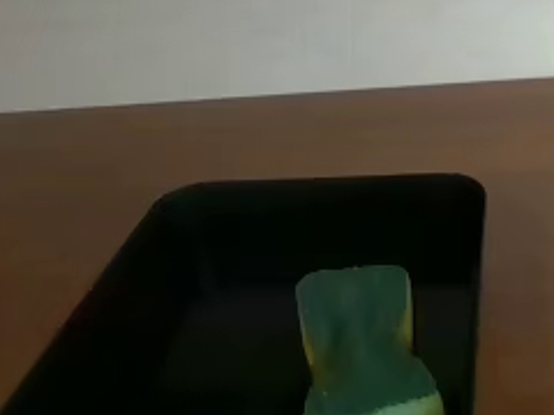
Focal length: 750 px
Question: Estimate, in the real 3D scene, the distance from the point at (391, 280) to the point at (5, 231).
(A) 31 cm
(B) 8 cm
(C) 4 cm
(D) 15 cm
Answer: A

Question: Which is farther away in this picture, the point at (282, 363) or the point at (28, 104)?
(A) the point at (28, 104)
(B) the point at (282, 363)
Answer: A

Question: Depth order question: does the point at (183, 201) come after the point at (391, 280) going away from the camera?
(A) No
(B) Yes
Answer: B

Question: how far between the point at (485, 411) and the point at (28, 104)
(A) 36 cm
(B) 55 cm
Answer: B

